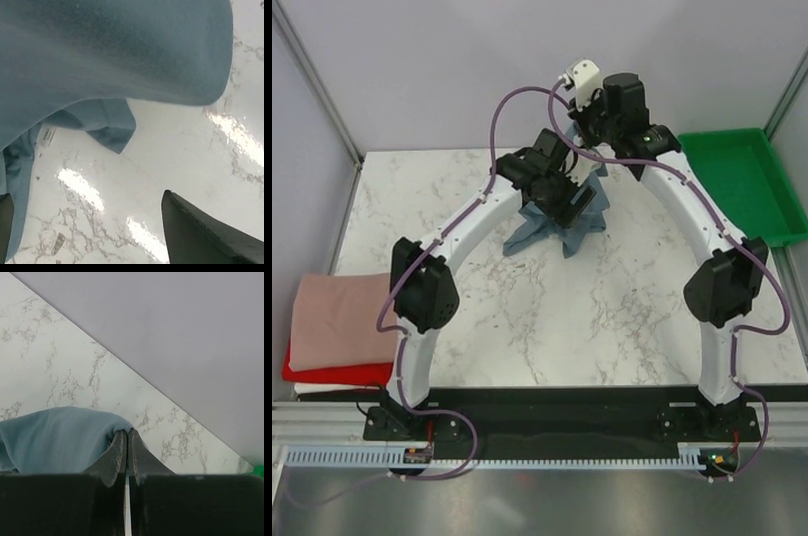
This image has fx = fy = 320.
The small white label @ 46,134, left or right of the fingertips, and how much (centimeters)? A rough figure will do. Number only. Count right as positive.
-4
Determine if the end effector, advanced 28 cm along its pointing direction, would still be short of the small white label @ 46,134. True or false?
False.
